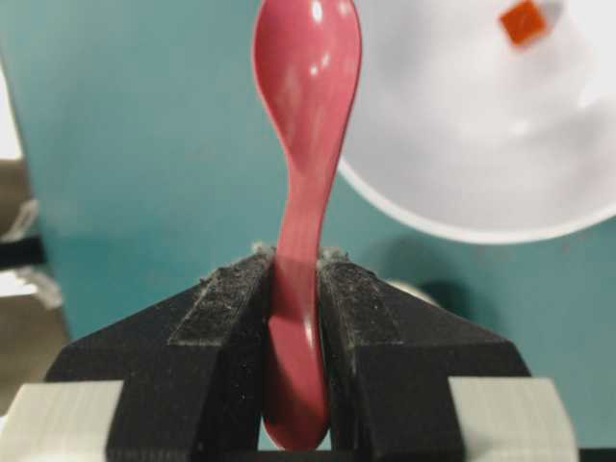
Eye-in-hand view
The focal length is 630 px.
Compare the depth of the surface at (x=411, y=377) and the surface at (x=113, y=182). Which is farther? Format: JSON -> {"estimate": "surface at (x=113, y=182)"}
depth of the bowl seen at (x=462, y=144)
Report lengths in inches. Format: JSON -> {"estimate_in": 10.3}
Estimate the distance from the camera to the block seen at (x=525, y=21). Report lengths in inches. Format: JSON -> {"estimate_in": 9.7}
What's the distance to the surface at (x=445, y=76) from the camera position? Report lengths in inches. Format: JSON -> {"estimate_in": 10.6}
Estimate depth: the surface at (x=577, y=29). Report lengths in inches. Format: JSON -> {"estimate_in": 9.6}
